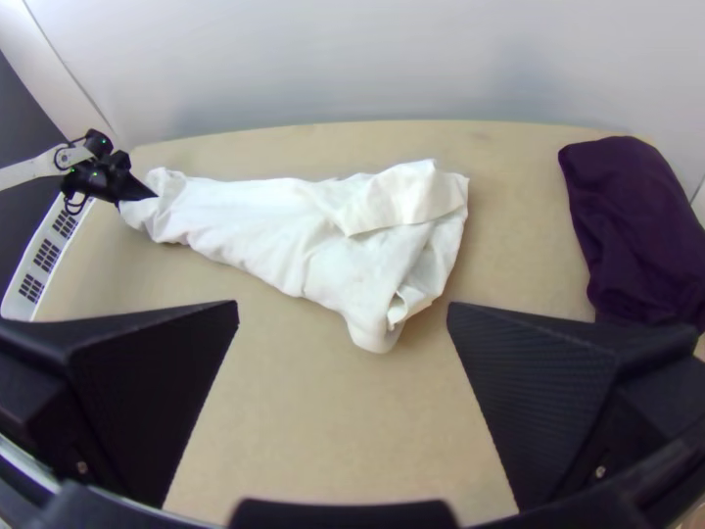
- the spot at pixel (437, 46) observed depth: 18.8 inches
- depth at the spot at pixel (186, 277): 18.3 inches
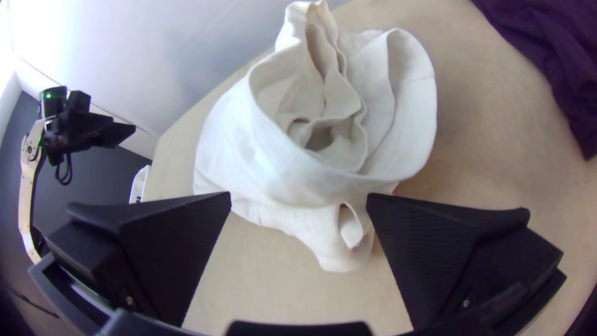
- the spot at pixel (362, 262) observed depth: 6.4 inches
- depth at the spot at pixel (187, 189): 16.7 inches
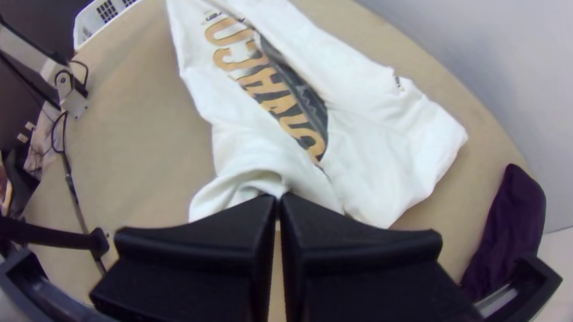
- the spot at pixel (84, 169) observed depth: 13.2 inches
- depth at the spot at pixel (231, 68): 13.4 inches
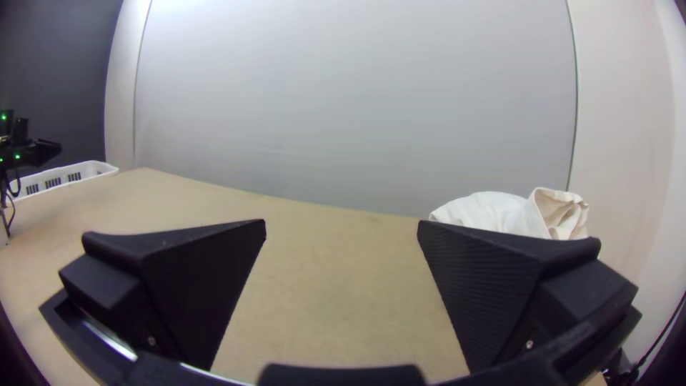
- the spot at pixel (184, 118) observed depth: 32.1 inches
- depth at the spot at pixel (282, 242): 15.4 inches
